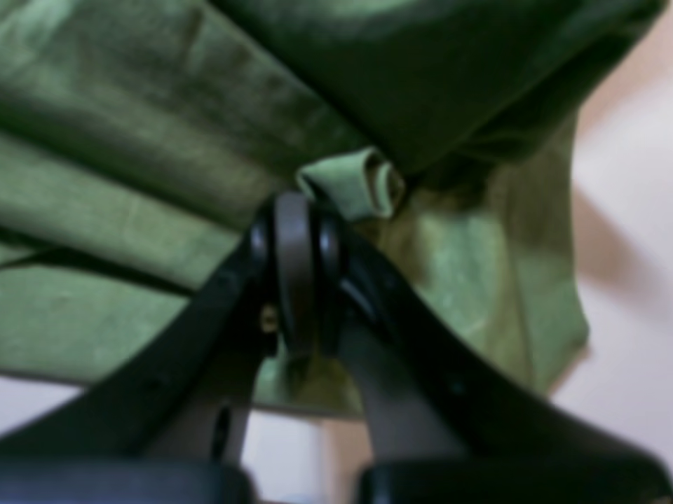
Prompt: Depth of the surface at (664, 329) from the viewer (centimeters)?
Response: 16.8 centimeters

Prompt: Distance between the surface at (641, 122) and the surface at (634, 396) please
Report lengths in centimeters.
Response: 11.3 centimeters

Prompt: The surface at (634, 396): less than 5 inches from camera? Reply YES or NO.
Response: NO

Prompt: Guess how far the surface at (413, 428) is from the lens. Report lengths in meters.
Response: 0.063 meters

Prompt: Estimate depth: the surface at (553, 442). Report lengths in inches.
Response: 2.0 inches

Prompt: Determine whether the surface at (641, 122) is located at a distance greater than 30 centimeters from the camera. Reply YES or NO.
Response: NO

